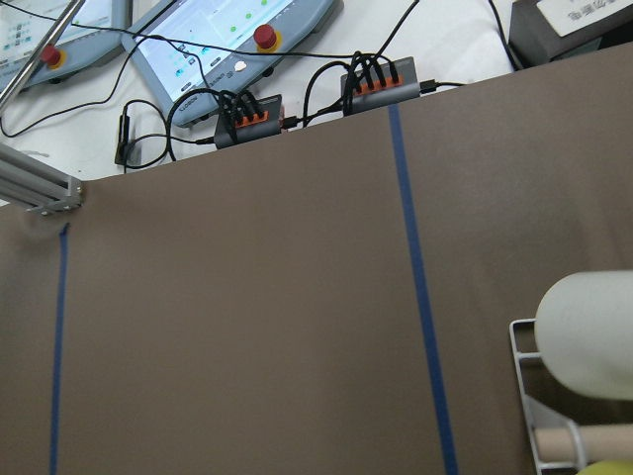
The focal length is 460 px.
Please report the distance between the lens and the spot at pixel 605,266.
Around 35.5 centimetres

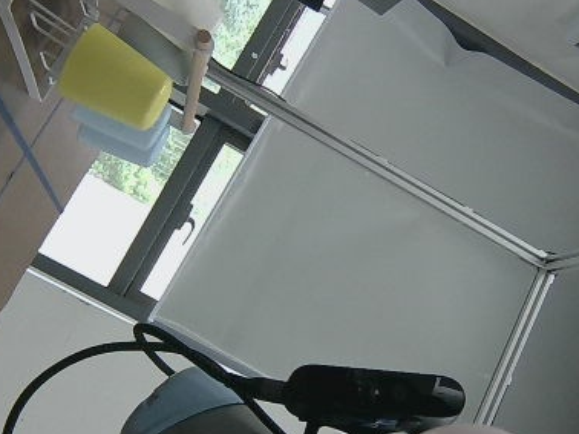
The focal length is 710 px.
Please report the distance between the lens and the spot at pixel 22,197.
Around 104.0 centimetres

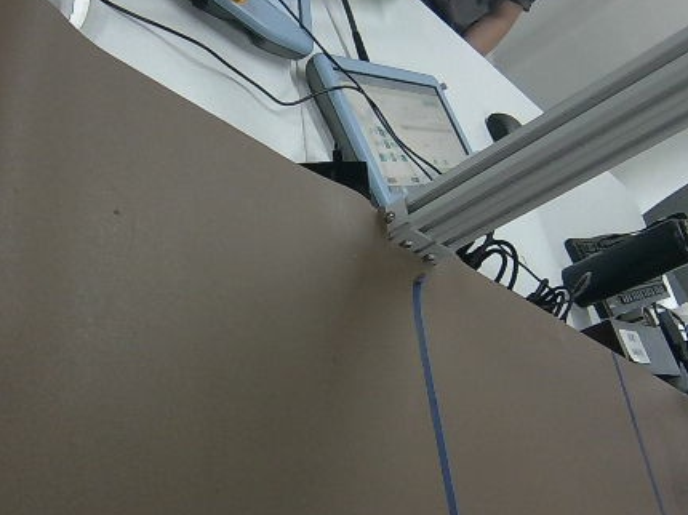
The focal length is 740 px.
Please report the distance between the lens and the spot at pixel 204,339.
Around 40.6 centimetres

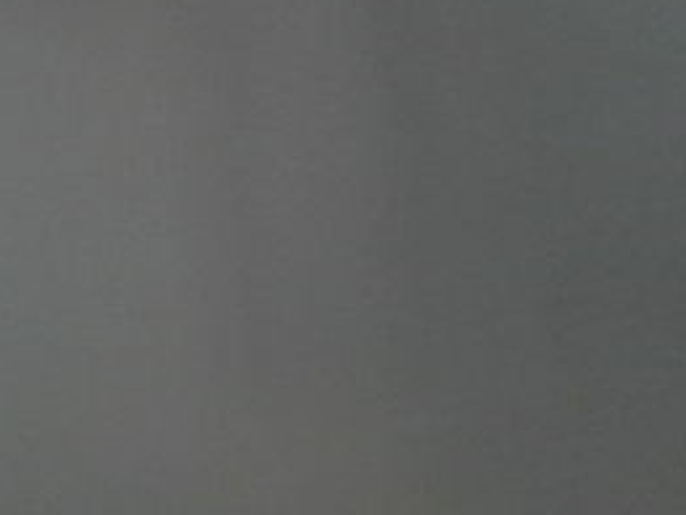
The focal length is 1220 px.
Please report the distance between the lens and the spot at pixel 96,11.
Around 49.5 centimetres

